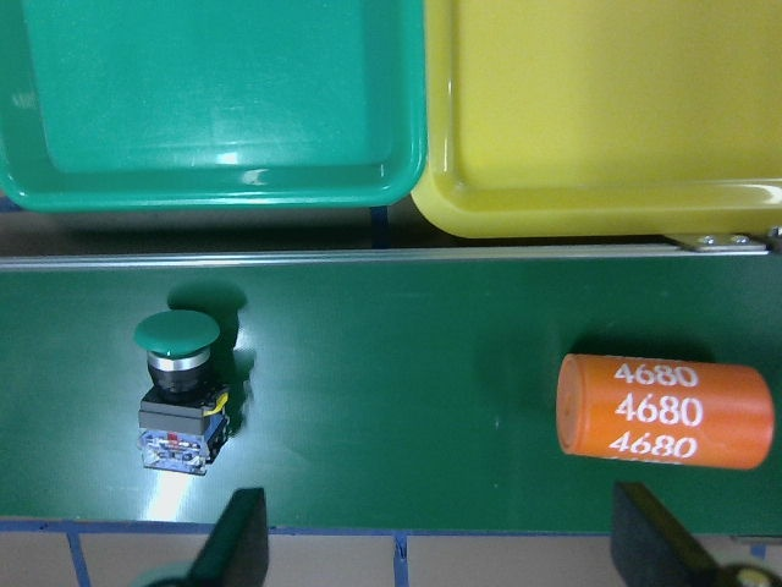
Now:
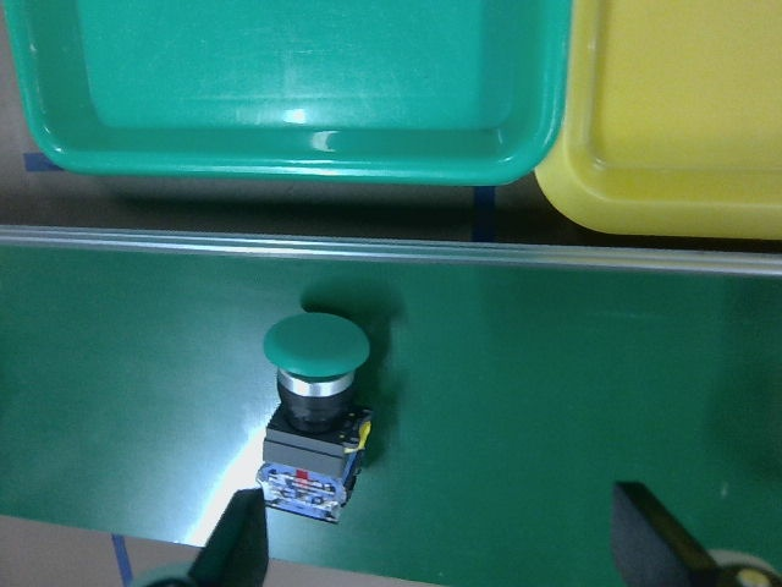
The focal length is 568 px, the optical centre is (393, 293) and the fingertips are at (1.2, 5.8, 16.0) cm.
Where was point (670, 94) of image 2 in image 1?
[510, 133]
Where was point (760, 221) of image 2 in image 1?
[573, 223]
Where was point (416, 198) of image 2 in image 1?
[326, 221]
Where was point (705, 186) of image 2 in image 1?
[537, 199]
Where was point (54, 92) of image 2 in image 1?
[16, 146]
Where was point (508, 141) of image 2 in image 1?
[388, 172]
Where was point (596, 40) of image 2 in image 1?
[451, 95]
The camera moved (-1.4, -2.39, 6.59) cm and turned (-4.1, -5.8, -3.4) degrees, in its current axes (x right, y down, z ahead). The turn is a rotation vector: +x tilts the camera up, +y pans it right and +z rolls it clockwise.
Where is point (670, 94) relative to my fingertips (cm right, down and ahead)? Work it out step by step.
Match in image 1: (510, 133)
Lens distortion: small
Without the rotation = (510, 133) rotated by (4.1, 5.8, 3.4) degrees = (586, 92)
Parallax in x = 586 - 670 = -84 px
Pixels from centre = 586 - 393 = 193 px
Depth = (focal length * move right - pixels from centre * move ahead) / parallax = (568 * (-1.4) - 193 * 6.59) / (-84) = (-795.2 - 1271.87) / (-84) = -2067.07 / (-84) = 24.6 cm
Right of the camera = (x - centre x) * depth / focal length = (670 - 393) * 24.6 / 568 = 12.0 cm
Down from the camera = (y - centre y) * depth / focal length = (94 - 293) * 24.6 / 568 = -8.6 cm
From the fingertips = (right, down, depth) - fingertips = (12.0, -8.6, 24.6) - (1.2, 5.8, 16.0) = (10.8, -14.4, 8.6) cm
Would the fingertips close on that exact spot? no
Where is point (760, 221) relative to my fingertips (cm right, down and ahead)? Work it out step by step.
Match in image 1: (573, 223)
Lens distortion: small
Without the rotation = (573, 223) rotated by (4.1, 5.8, 3.4) degrees = (646, 191)
Parallax in x = 646 - 760 = -114 px
Pixels from centre = 646 - 393 = 253 px
Depth = (focal length * move right - pixels from centre * move ahead) / parallax = (568 * (-1.4) - 253 * 6.59) / (-114) = (-795.2 - 1667.27) / (-114) = -2462.47 / (-114) = 21.6 cm
Right of the camera = (x - centre x) * depth / focal length = (760 - 393) * 21.6 / 568 = 14.0 cm
Down from the camera = (y - centre y) * depth / focal length = (221 - 293) * 21.6 / 568 = -2.7 cm
From the fingertips = (right, down, depth) - fingertips = (14.0, -2.7, 21.6) - (1.2, 5.8, 16.0) = (12.8, -8.5, 5.6) cm
Would the fingertips close on that exact spot? no
